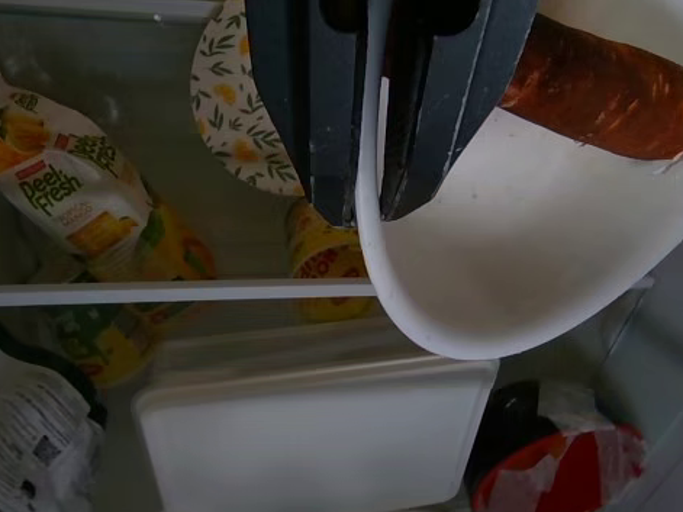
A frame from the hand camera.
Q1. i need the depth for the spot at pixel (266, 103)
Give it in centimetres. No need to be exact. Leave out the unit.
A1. 7

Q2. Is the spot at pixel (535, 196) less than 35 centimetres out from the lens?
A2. yes

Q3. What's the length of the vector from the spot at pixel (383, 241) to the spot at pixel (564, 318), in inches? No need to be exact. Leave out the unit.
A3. 3

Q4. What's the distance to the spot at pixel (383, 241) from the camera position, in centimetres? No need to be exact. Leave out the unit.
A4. 9

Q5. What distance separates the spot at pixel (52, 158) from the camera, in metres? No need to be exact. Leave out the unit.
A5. 0.29

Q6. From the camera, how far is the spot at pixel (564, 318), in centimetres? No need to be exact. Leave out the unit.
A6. 14

